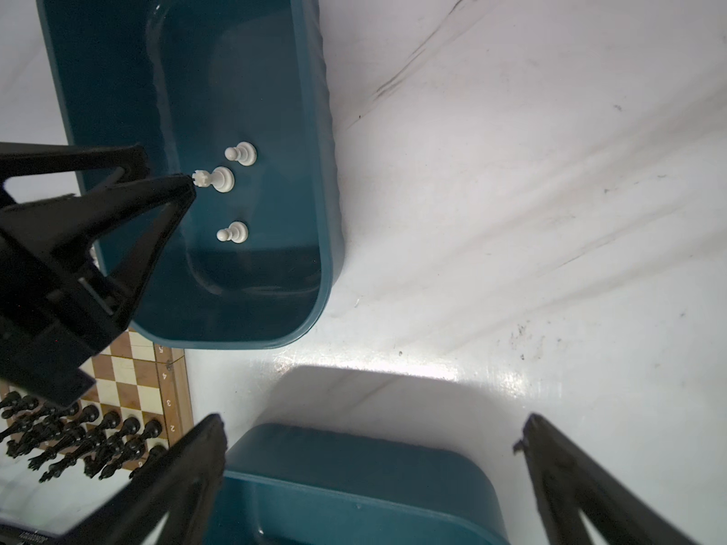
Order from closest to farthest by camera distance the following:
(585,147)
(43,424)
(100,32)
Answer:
(585,147) → (100,32) → (43,424)

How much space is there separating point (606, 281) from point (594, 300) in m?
0.014

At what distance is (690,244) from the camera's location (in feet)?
0.575

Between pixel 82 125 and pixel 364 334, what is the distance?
0.229 metres

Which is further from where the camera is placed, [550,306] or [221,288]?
[221,288]

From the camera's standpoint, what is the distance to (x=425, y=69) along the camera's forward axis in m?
0.190

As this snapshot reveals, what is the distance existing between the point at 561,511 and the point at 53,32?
318 millimetres

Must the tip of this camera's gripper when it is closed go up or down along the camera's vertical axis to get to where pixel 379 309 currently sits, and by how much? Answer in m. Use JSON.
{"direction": "up", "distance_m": 0.020}

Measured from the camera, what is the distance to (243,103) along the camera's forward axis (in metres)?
0.222

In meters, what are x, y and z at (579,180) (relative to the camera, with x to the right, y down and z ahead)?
(0.133, -0.053, 0.182)

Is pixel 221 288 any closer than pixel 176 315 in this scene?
No

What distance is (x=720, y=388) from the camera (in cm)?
18.8

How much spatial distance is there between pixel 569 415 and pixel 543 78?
21.1 cm

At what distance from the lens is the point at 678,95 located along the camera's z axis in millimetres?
161

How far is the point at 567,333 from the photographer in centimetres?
20.4

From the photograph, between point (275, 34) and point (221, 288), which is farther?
point (221, 288)

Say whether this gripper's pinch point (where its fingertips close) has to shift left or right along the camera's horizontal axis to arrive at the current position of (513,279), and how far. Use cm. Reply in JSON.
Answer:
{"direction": "right", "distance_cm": 10.0}

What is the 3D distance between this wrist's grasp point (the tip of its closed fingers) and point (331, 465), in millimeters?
154

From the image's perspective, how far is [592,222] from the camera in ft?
0.609

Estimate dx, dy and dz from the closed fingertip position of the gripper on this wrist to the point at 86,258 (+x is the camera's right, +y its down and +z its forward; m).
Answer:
(-0.111, -0.051, 0.026)

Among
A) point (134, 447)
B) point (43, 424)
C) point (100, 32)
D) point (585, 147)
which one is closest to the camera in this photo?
point (585, 147)

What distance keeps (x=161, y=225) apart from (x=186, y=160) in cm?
10.8

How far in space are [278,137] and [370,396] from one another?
0.660ft

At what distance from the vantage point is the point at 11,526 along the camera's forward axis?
17.07 inches

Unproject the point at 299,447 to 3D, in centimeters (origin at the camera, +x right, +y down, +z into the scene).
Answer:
(-4.9, 12.6, 24.3)

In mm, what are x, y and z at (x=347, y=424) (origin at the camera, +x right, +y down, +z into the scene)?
(-13, 121, 266)

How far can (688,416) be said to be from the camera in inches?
7.74
